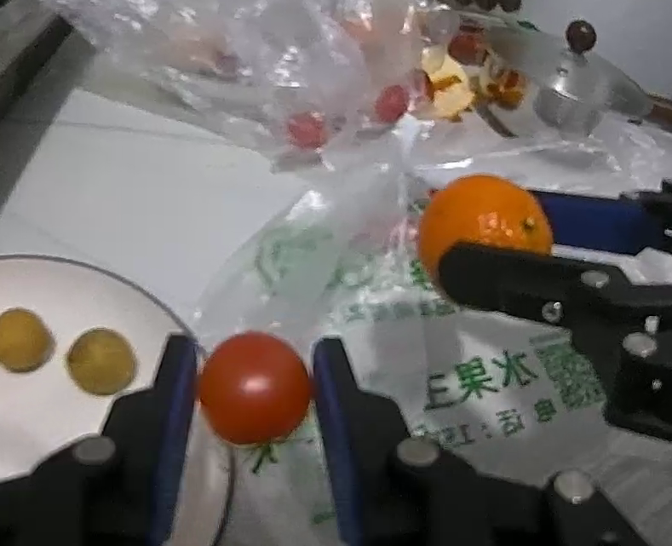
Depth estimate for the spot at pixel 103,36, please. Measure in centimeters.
~30.8 cm
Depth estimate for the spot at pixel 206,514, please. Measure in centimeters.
~15.2 cm
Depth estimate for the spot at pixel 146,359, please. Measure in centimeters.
~19.8 cm
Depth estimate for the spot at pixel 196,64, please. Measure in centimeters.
~32.1 cm
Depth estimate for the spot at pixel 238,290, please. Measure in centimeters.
~23.0 cm
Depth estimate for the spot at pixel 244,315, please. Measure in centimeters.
~22.0 cm
